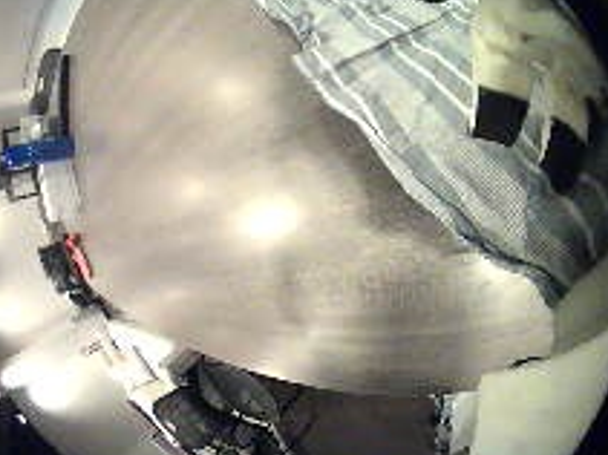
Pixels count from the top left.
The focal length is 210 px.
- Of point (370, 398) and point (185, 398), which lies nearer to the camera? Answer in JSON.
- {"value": "point (185, 398)"}
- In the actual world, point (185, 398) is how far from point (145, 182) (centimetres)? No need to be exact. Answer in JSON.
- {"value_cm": 123}
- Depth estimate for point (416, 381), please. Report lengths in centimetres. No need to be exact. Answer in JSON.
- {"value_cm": 20}
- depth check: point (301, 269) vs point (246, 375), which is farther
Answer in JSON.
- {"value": "point (246, 375)"}
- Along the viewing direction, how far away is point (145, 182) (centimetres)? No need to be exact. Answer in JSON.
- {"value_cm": 28}
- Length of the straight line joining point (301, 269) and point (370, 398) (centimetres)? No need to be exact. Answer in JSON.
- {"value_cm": 159}
